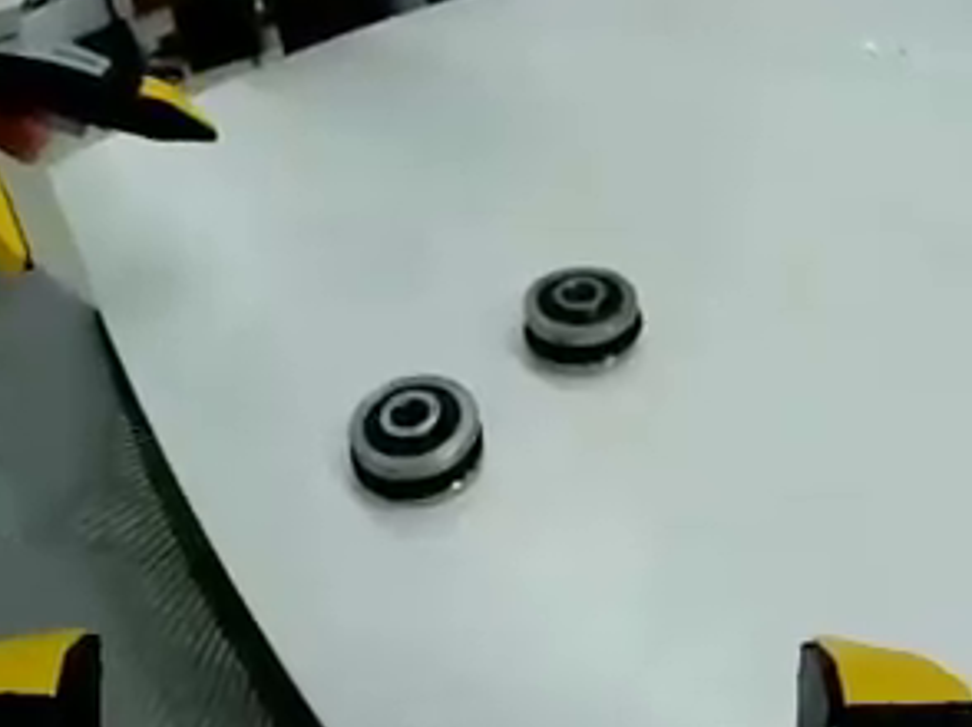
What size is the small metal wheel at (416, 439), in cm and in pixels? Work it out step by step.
Actual span: about 4.1 cm
Edges: (352, 439), (481, 439)
Apparent span = 481 - 352 = 129 px
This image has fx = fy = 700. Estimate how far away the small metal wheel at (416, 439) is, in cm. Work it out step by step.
Depth = focal length * actual span / apparent span = 700 * 4.1 / 129 = 22.2 cm
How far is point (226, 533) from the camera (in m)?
0.212
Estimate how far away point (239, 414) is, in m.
0.256
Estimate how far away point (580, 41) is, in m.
0.539
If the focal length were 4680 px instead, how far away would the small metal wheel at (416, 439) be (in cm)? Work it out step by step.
Depth = focal length * actual span / apparent span = 4680 * 4.1 / 129 = 148.7 cm
